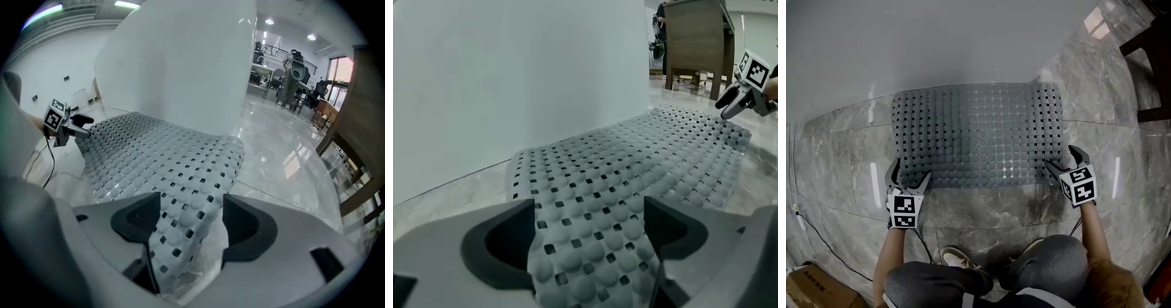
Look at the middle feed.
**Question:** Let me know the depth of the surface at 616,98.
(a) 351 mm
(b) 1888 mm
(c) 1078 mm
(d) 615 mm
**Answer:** (a)

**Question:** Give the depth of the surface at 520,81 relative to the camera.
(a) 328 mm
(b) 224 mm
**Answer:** (b)

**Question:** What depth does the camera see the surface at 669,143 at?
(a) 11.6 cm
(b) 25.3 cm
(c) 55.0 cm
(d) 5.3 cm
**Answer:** (b)

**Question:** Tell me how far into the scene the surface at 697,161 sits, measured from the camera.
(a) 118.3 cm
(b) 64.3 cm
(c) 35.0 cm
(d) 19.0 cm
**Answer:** (d)

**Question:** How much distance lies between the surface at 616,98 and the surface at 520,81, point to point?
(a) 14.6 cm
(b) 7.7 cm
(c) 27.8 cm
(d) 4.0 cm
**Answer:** (c)

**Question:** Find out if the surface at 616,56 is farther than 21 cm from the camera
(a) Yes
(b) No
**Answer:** (a)

